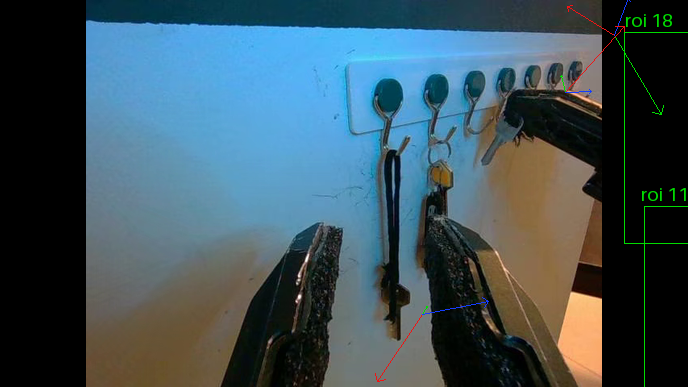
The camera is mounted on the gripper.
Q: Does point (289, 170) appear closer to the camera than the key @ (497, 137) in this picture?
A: yes
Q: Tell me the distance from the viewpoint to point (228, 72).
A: 5.1 in
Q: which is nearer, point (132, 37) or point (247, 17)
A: point (132, 37)
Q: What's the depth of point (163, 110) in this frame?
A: 4.7 in
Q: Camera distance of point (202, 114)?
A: 5.0 in
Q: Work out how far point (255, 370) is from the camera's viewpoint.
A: 2.4 in
